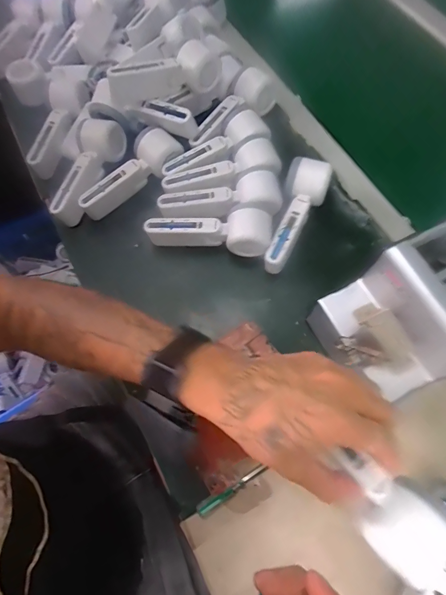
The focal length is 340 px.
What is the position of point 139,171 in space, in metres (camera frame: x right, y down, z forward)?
(-0.117, -0.175, 0.472)

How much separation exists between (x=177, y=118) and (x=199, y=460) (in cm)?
43.0

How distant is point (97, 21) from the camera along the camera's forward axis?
49.0 centimetres

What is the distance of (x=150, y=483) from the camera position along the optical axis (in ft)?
1.586

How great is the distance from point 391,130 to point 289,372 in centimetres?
107.8

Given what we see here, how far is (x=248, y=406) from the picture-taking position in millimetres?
243

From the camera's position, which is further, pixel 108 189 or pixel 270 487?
pixel 108 189

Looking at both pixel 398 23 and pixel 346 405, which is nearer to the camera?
pixel 346 405

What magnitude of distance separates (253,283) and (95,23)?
0.439 meters

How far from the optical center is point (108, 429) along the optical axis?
0.520m

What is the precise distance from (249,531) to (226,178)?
0.427 meters

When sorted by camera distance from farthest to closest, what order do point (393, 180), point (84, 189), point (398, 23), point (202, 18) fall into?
point (393, 180) → point (398, 23) → point (202, 18) → point (84, 189)

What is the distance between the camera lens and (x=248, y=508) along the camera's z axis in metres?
0.364

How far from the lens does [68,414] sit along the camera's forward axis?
0.505 meters

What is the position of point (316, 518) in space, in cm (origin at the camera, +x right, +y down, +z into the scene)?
(10.0, 23.6, 36.2)

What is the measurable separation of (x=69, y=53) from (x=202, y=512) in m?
0.636

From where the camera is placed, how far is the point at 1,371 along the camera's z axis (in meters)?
0.864

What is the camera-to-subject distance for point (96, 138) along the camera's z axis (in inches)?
18.51

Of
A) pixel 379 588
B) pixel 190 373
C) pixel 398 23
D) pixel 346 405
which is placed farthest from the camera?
pixel 398 23

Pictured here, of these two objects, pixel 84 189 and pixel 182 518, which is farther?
pixel 84 189

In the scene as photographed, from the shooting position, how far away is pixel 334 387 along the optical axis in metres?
0.238

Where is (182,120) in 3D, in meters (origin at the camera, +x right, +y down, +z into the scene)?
(-0.055, -0.238, 0.455)

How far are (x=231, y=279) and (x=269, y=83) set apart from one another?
0.970 feet
